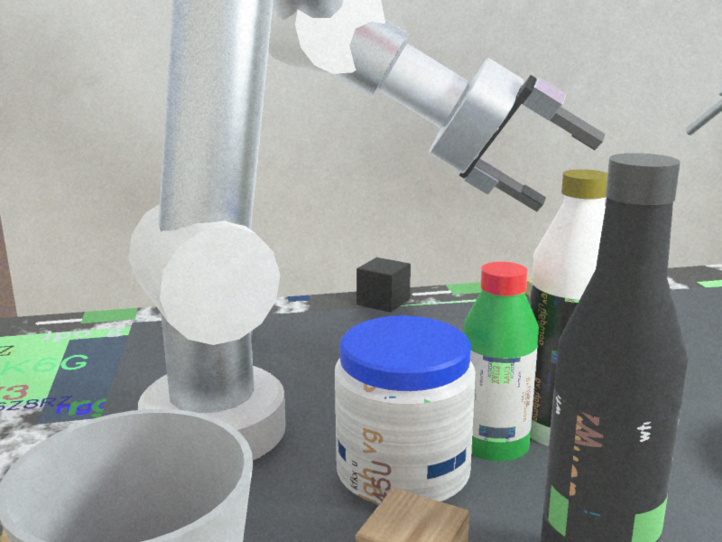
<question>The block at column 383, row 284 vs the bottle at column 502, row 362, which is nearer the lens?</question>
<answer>the bottle</answer>
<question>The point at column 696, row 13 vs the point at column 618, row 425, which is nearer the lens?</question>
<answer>the point at column 618, row 425</answer>
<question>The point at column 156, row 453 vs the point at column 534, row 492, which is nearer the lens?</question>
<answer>the point at column 156, row 453</answer>
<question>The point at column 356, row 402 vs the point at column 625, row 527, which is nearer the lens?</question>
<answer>the point at column 625, row 527</answer>
